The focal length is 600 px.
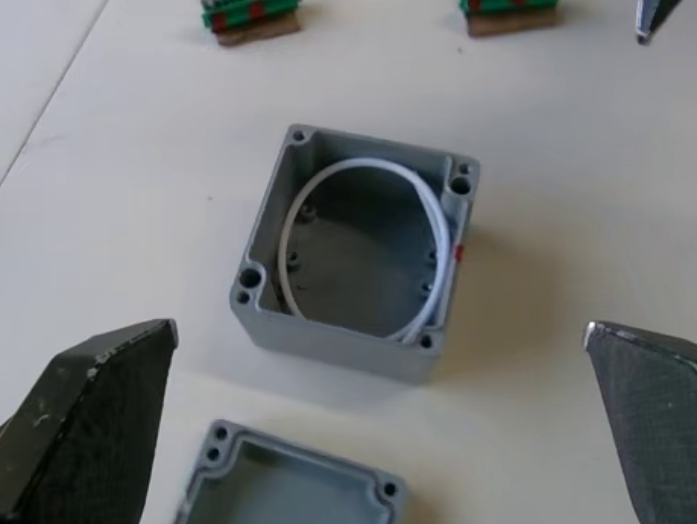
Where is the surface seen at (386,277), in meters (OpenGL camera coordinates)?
(0.014, -0.006, -0.231)

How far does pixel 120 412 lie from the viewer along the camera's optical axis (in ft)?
0.244

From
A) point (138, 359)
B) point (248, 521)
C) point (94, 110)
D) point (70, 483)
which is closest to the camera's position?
point (70, 483)

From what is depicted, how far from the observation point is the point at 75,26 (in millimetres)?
295

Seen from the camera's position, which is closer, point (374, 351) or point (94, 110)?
point (374, 351)

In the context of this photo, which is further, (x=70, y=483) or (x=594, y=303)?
(x=594, y=303)

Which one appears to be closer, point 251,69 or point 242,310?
point 242,310

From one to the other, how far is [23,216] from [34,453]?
0.227 metres

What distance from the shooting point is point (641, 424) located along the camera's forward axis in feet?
0.281

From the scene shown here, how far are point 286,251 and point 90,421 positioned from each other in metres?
0.156

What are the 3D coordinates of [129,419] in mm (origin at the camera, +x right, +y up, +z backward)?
(-29, -21, -77)

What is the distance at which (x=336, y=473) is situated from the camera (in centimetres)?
19.3

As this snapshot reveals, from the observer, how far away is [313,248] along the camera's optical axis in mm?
236

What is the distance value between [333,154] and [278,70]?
0.272 ft

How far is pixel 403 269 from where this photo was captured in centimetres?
23.2

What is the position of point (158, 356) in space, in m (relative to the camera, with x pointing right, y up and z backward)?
(-0.030, -0.015, -0.092)

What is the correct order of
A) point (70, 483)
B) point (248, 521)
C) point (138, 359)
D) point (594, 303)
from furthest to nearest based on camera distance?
point (594, 303) > point (248, 521) > point (138, 359) > point (70, 483)

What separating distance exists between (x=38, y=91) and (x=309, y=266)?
0.162 metres

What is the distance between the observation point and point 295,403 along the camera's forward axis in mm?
217

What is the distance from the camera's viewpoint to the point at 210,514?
18.9cm

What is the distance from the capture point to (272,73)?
11.21 inches

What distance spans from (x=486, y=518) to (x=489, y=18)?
8.55 inches

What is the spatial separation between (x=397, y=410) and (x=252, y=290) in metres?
0.070
